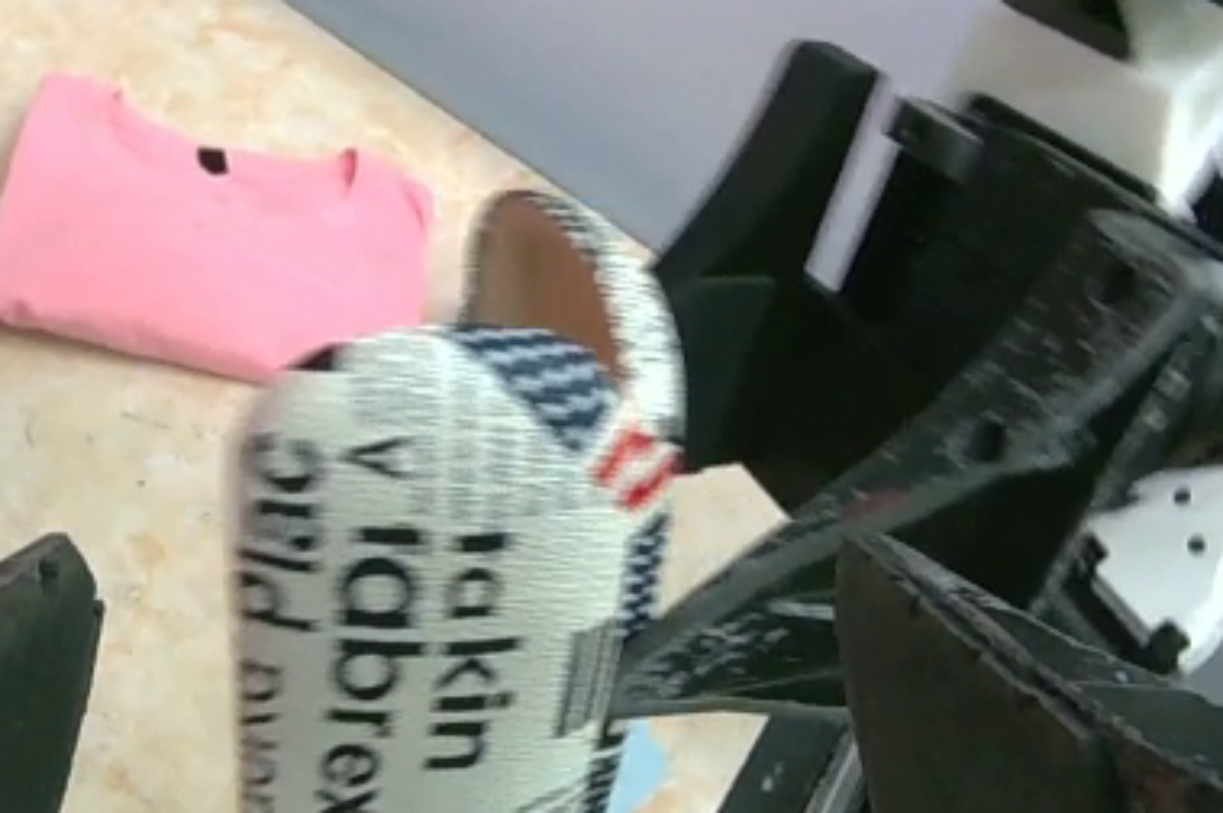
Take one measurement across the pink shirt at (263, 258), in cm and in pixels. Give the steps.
Real size ~ 23.4 cm
Opposite edges: (5, 190), (423, 300)
Size in pixels = sqrt((423 - 5)**2 + (300 - 190)**2) = 432 px
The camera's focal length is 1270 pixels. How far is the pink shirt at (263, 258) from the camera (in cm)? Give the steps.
Depth = focal length * real size / size in pixels = 1270 * 23.4 / 432 = 68.8 cm
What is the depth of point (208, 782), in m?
0.51
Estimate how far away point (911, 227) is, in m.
0.27
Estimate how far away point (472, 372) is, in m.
0.17
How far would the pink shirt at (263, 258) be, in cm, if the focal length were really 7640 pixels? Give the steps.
Depth = focal length * real size / size in pixels = 7640 * 23.4 / 432 = 413.8 cm
